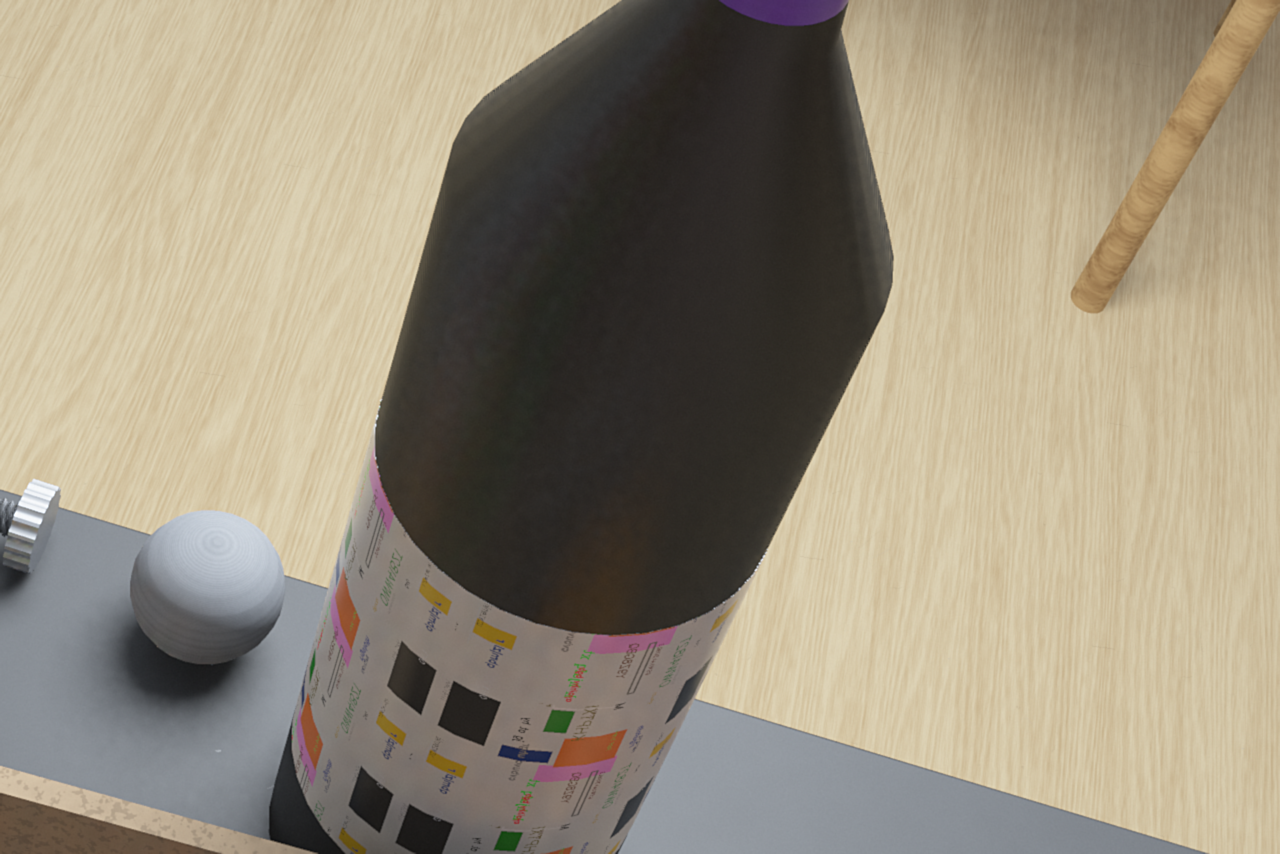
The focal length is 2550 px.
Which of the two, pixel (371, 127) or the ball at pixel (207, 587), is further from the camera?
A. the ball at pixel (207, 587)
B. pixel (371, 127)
B
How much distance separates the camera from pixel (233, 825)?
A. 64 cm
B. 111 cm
A
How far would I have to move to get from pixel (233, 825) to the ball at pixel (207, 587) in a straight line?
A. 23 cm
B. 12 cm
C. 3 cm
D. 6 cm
D
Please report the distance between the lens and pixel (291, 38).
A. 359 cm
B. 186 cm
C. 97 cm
B
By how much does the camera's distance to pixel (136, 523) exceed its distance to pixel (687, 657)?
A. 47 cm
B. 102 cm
B
